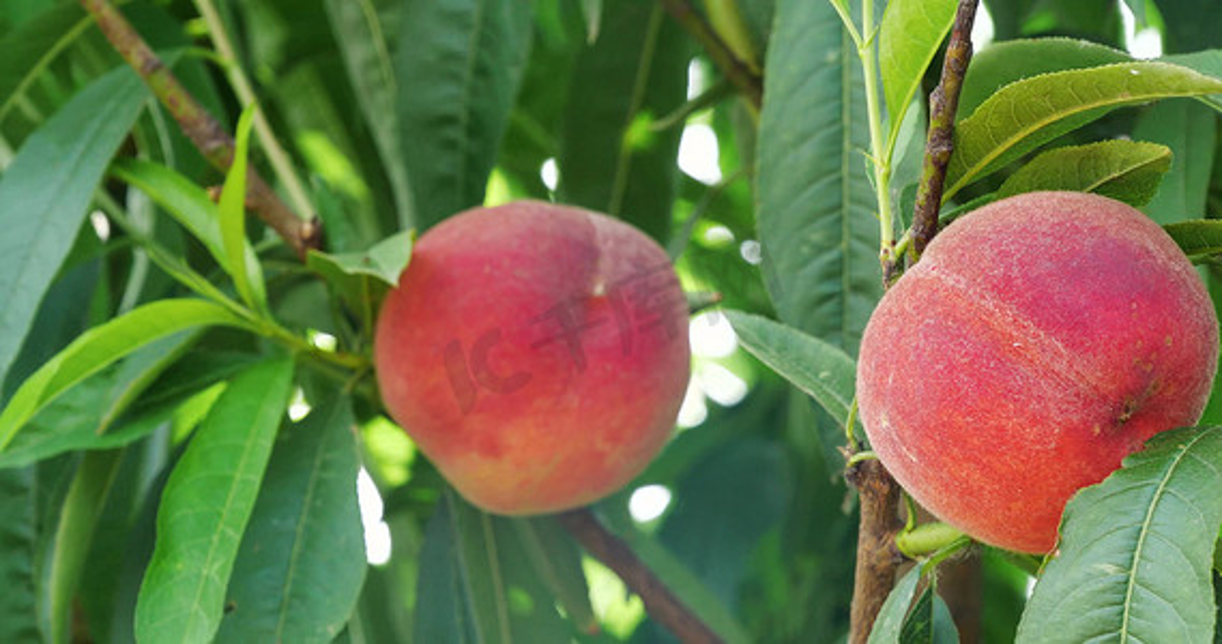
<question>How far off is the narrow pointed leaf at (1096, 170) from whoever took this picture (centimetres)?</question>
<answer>43.5 cm</answer>
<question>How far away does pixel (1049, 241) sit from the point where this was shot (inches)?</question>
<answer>15.9 in</answer>
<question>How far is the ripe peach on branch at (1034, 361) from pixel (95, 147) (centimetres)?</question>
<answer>33.6 cm</answer>
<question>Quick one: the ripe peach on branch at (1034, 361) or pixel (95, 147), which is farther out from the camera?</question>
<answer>pixel (95, 147)</answer>
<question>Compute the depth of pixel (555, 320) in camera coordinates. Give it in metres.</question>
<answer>0.592 m</answer>
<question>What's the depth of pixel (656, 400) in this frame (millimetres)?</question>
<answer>611 mm</answer>
